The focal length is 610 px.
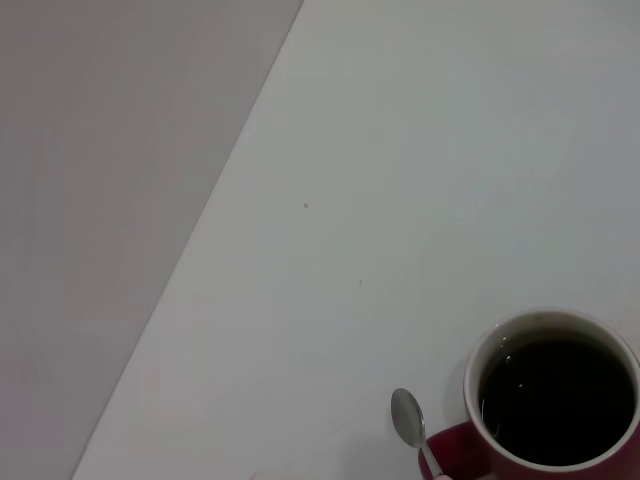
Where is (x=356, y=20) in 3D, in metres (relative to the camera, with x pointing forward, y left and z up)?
(0.623, -0.044, 0.226)

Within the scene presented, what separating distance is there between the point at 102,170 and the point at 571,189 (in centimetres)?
34.3

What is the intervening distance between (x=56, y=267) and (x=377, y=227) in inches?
9.54

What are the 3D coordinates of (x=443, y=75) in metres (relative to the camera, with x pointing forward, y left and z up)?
(0.536, -0.114, 0.146)

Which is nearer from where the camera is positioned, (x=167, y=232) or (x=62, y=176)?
(x=62, y=176)

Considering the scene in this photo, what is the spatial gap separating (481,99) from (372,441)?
0.941 feet

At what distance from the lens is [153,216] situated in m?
0.520

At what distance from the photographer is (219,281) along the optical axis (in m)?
0.529

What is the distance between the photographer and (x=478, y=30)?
1.787 feet

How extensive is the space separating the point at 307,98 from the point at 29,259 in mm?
299

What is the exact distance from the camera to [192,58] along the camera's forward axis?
529mm

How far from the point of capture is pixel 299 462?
1.377ft

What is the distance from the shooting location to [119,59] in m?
0.462

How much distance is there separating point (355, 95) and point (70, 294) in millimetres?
304

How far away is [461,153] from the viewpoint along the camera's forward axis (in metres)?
0.486

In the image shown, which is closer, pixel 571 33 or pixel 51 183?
pixel 51 183

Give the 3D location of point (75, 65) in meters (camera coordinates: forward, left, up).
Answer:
(0.429, 0.166, 0.124)

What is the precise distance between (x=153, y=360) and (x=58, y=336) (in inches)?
3.40

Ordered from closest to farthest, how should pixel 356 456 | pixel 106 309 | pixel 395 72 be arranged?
pixel 356 456 < pixel 106 309 < pixel 395 72

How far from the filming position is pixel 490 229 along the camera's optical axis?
17.41 inches

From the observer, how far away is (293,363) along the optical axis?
0.459 m

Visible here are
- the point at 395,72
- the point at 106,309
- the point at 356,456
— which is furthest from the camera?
the point at 395,72
